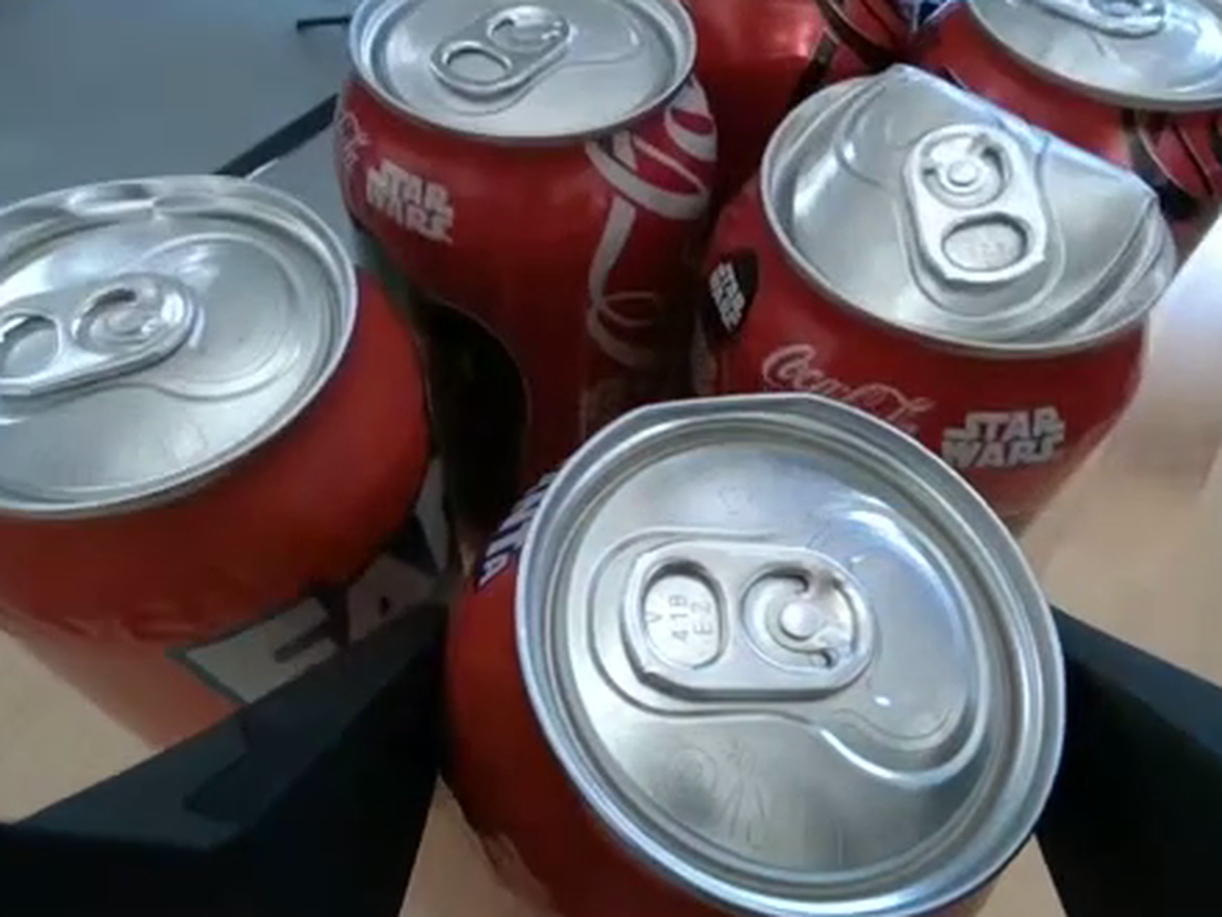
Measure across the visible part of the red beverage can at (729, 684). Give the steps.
True size ≈ 5.8 cm
Edge pixels: (448, 684), (1062, 684)
Size in pixels = 1062 - 448 = 614 px
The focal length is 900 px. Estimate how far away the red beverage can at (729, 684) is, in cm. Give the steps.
Distance = focal length · true size / size in pixels = 900 · 5.8 / 614 = 8.5 cm
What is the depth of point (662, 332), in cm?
16.0
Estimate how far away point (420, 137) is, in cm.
13.2
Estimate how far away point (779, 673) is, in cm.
8.0
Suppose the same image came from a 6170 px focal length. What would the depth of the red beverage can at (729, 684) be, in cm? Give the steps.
Distance = focal length · true size / size in pixels = 6170 · 5.8 / 614 = 58.3 cm
